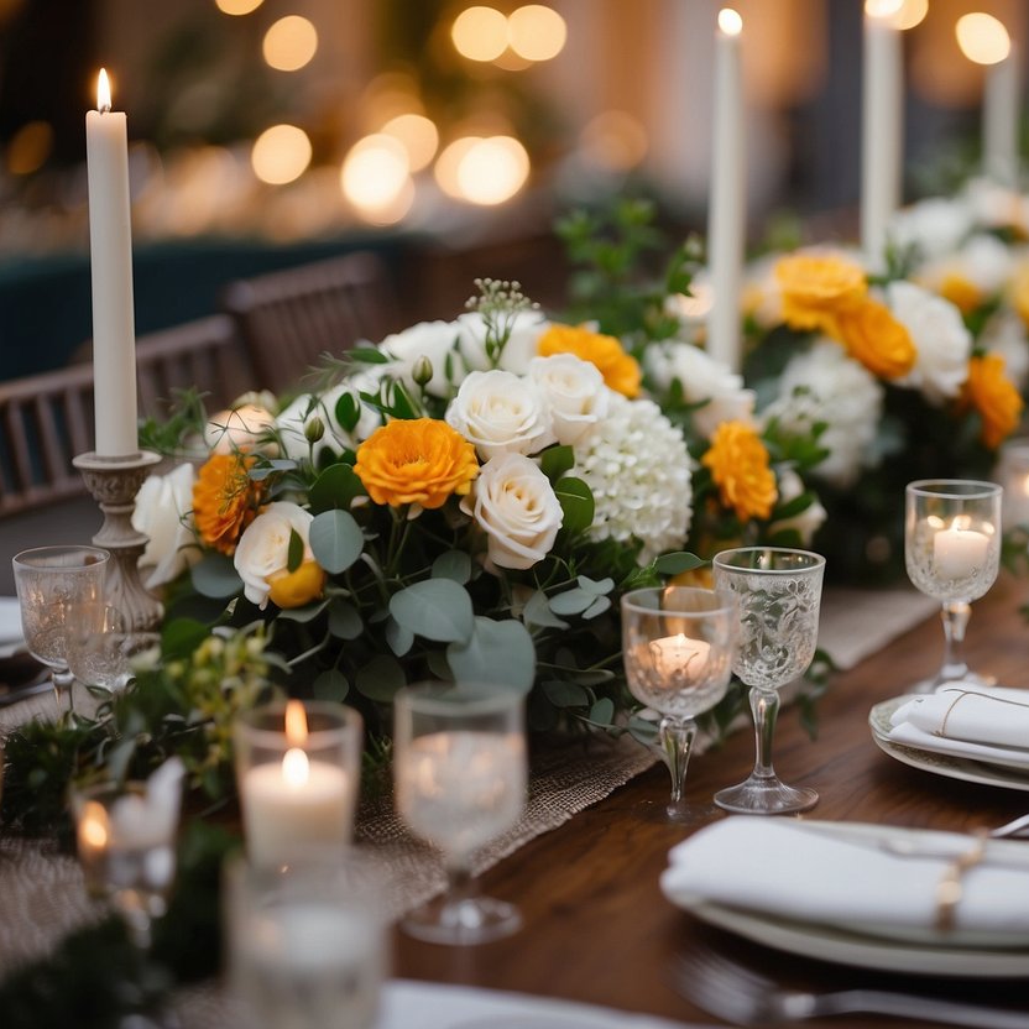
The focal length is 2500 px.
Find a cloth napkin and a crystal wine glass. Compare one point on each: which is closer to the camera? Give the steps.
Cloth napkin: at (986, 888), depth ≈ 121.8 cm
Crystal wine glass: at (771, 657), depth ≈ 140.2 cm
Depths: 121.8 < 140.2
Closer to the camera: cloth napkin
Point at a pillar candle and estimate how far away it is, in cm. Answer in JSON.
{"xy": [111, 280], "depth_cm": 144.2}
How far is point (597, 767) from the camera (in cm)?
148.6
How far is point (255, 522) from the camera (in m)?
1.420
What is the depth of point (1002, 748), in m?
1.424
